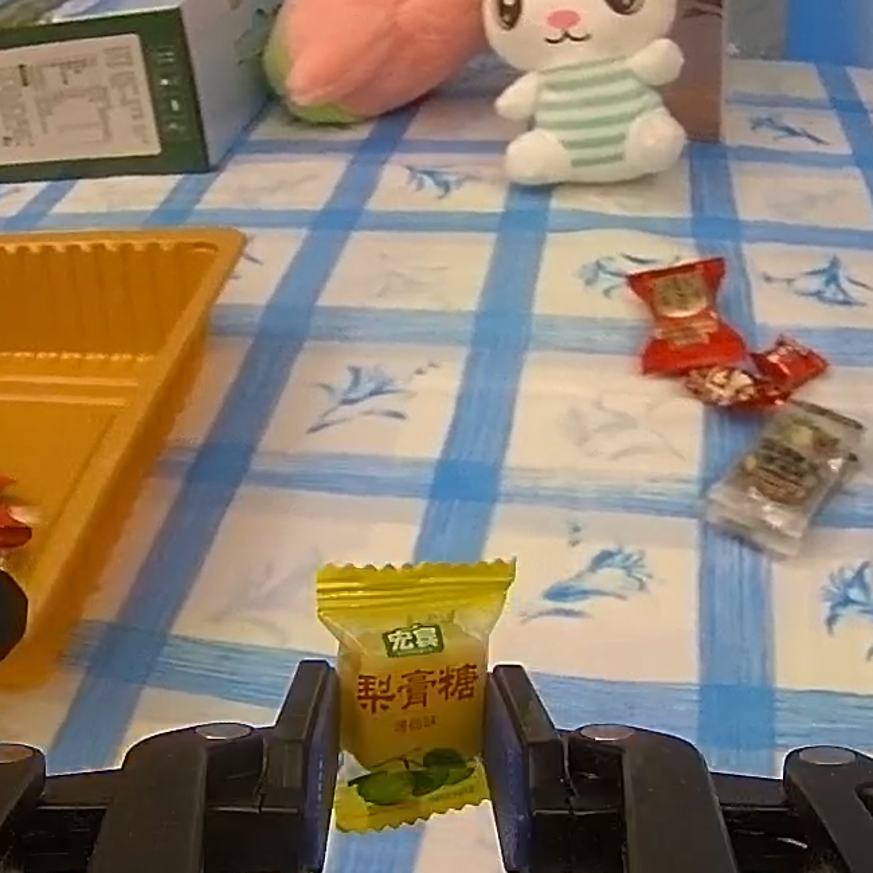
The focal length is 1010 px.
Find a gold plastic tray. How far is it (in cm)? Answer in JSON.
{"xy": [43, 359], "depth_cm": 54.6}
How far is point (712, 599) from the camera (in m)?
0.38
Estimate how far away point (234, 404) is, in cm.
50.2
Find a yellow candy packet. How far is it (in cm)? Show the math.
Pixel: (415, 625)
Opposite edges: (415, 565), (422, 820)
Apparent size = sqrt((422 - 415)^2 + (820 - 565)^2) = 255 px
Physical size ≈ 3.7 cm
Distance from the camera = focal length * physical size / apparent size = 1010 * 3.7 / 255 = 14.7 cm
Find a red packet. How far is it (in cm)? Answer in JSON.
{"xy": [684, 340], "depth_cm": 47.3}
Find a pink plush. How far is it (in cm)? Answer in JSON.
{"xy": [379, 19], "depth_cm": 67.0}
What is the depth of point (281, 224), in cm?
63.3
